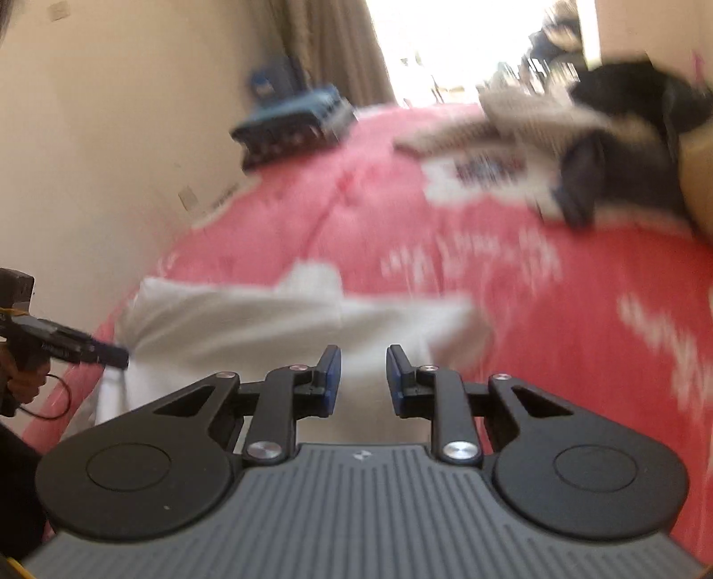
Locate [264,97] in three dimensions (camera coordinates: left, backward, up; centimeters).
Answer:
(52.4, -150.9, 103.0)

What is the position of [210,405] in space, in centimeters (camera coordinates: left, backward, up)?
(3.9, -7.4, -3.0)

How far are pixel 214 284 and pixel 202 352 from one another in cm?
16.3

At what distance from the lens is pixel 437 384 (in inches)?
3.59

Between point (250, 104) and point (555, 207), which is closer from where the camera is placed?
point (555, 207)

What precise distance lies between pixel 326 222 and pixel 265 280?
0.135m

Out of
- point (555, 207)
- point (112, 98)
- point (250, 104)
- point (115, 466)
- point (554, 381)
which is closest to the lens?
point (115, 466)

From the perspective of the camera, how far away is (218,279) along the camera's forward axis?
446 millimetres

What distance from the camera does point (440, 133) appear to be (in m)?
0.580

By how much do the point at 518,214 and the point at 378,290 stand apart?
21.1cm

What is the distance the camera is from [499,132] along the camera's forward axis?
54.6 cm

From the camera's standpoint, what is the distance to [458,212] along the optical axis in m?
0.422

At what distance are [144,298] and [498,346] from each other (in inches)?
16.49

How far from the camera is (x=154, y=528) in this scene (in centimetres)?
3.4

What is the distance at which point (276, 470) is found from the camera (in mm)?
53

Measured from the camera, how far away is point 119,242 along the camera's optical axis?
3.245 ft

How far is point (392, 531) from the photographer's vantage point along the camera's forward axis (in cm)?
3.9

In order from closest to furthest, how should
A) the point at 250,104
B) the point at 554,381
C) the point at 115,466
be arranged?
1. the point at 115,466
2. the point at 554,381
3. the point at 250,104

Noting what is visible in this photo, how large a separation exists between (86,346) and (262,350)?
0.226m

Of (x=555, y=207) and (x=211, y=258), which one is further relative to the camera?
(x=211, y=258)

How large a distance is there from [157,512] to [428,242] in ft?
1.238

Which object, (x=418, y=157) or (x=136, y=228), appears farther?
(x=136, y=228)

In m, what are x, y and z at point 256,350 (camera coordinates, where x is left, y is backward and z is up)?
(0.095, -0.283, -0.055)
